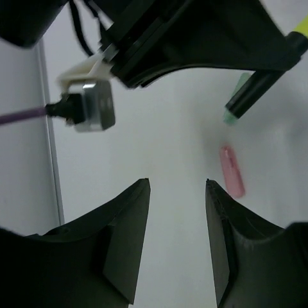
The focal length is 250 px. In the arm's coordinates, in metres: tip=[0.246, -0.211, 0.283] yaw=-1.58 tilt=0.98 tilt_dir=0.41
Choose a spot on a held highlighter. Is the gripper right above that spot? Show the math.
Held highlighter: pixel (257, 91)
Where the gripper would land: (274, 164)
Error right in the picture ≈ 0.031 m (measured in the arm's xy plane; from this camera angle, the point appears left of the landing spot)
Error up in the picture ≈ 0.065 m
Picture right, in the arm's axes = (cos(yaw), sin(yaw)) = (cos(-1.58), sin(-1.58)) = (-0.009, -1.000)
Picture up, in the arm's axes = (-sin(yaw), cos(yaw)) = (1.000, -0.009)
Move = error right × picture right + error up × picture up = 0.031 × (-0.009, -1.000) + 0.065 × (1.000, -0.009) = (0.065, -0.032) m
Goal = tip + move = (0.246, -0.211) + (0.065, -0.032) = (0.311, -0.243) m
Length of the move = √(0.065² + (-0.032)²) = 0.072 m
Lined up (within 0.02 m)? 0.072 ≥ 0.02, so no
